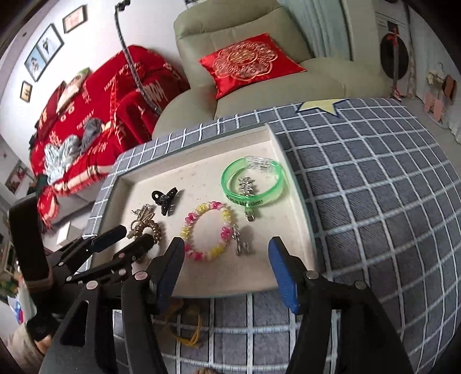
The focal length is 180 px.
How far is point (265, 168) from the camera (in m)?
0.22
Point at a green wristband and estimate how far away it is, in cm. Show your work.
Position in the image: (268, 165)
Edge pixels: (221, 181), (283, 181)
Apparent size = 283 - 221 = 62 px
True size ≈ 7.3 cm
Depth = focal length * true size / apparent size = 180 * 7.3 / 62 = 21.2 cm
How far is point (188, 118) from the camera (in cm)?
55.9
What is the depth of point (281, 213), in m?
0.19
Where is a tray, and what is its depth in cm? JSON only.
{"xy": [194, 169], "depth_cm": 27.4}
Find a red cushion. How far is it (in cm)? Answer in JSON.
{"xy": [255, 59], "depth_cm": 60.8}
